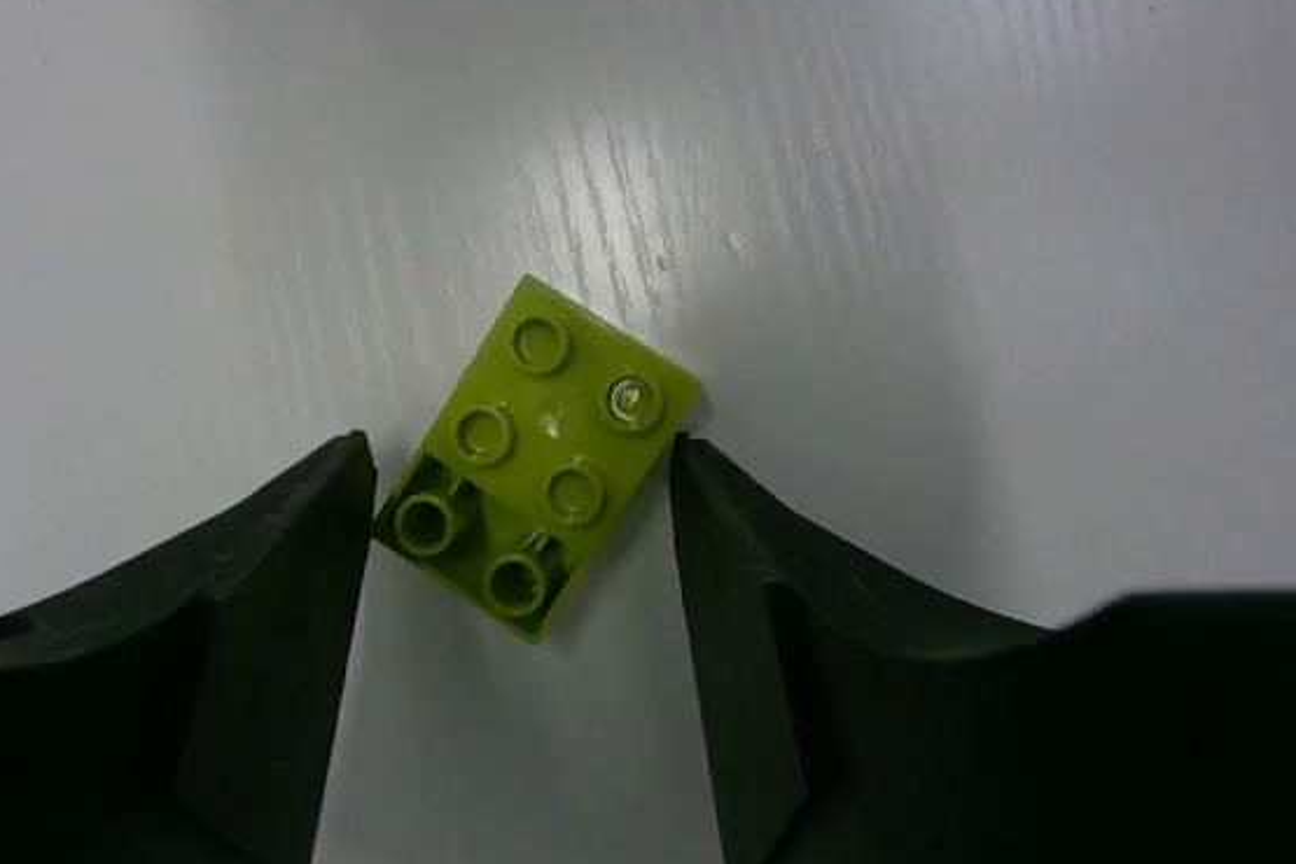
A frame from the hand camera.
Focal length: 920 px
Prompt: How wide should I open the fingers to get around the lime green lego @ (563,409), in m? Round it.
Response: In reality, the lime green lego @ (563,409) is 0.03 m wide.

